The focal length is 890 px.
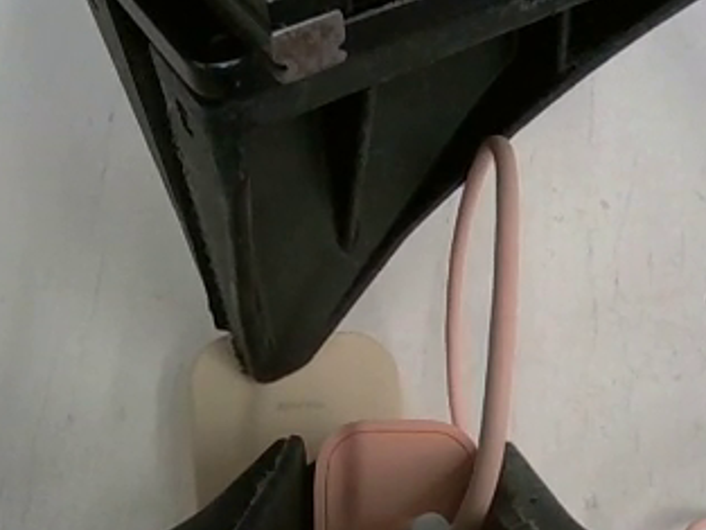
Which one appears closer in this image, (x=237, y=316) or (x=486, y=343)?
(x=237, y=316)

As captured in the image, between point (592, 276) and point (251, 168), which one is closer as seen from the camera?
point (251, 168)

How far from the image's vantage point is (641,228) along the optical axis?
0.255 meters

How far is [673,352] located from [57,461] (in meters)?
0.165

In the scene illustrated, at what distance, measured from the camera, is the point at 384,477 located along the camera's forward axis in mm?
131

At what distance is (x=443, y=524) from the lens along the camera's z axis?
0.424 ft

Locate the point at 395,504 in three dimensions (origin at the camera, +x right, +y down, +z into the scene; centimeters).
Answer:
(0.6, 3.6, 13.0)

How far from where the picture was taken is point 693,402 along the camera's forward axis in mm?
242

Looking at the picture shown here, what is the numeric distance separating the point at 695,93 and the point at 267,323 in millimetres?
181

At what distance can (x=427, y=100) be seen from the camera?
0.473 feet

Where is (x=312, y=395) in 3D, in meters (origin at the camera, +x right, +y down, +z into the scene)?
(-0.008, 0.027, 0.181)

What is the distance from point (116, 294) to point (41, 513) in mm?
51

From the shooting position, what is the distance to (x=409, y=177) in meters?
0.155

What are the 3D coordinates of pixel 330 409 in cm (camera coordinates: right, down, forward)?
(-0.5, 3.0, 18.1)

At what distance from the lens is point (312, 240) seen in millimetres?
153

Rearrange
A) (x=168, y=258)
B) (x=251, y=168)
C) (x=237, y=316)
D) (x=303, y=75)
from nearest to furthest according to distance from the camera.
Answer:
(x=303, y=75)
(x=251, y=168)
(x=237, y=316)
(x=168, y=258)

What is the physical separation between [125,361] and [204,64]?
11.0 cm

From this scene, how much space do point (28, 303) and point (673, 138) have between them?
7.43 inches

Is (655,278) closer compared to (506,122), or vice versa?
(506,122)

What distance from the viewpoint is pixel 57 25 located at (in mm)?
225

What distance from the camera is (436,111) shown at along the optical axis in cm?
14.7

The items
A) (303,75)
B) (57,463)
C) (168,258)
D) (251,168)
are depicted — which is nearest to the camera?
(303,75)

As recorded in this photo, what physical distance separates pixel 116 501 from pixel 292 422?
46 millimetres
